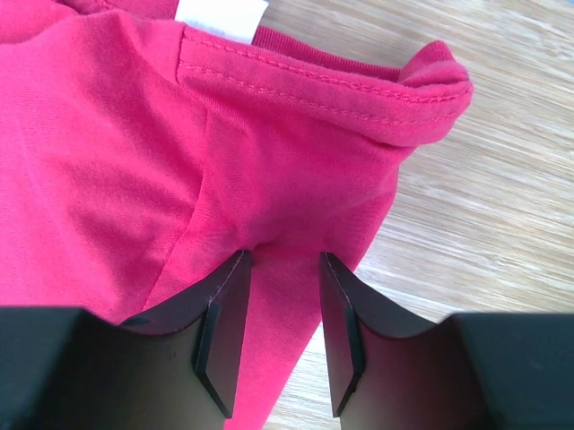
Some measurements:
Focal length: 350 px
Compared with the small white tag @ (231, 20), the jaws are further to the right in the image.
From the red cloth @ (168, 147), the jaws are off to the right as seen in the photo.
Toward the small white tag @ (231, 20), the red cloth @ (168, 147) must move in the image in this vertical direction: up.
